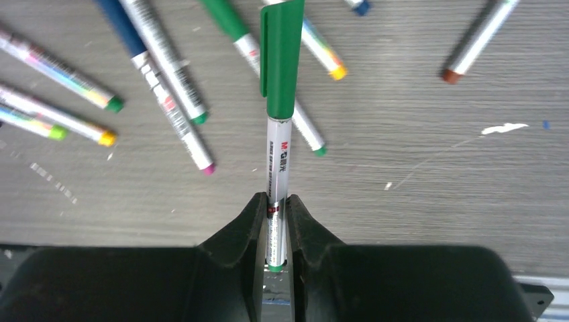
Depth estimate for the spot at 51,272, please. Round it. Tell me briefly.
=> Depth: 3 cm.
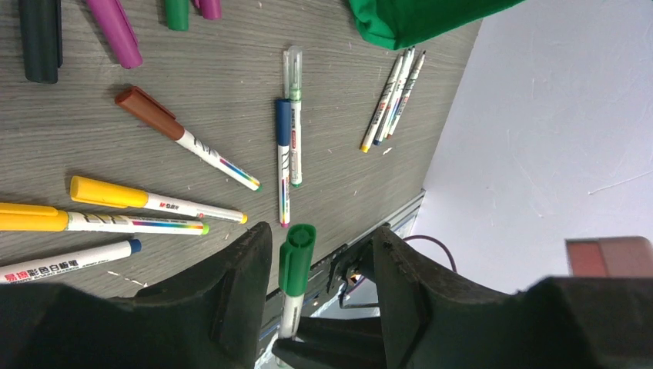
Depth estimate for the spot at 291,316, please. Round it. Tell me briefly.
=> Depth: 17 cm.
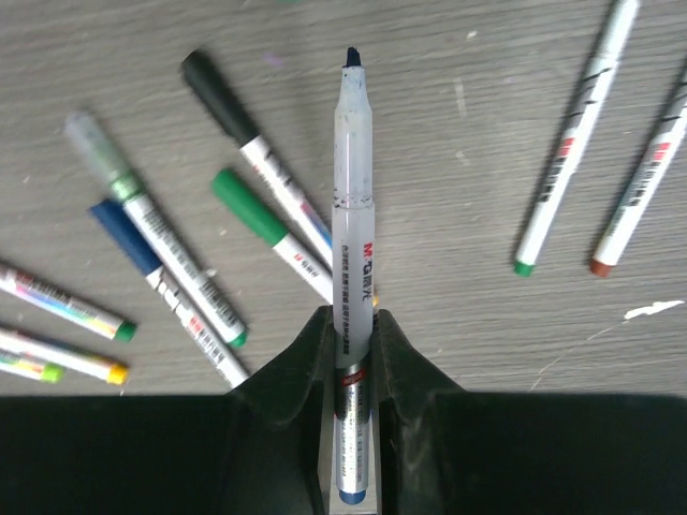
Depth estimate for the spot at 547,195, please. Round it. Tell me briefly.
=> Depth: 21 cm.
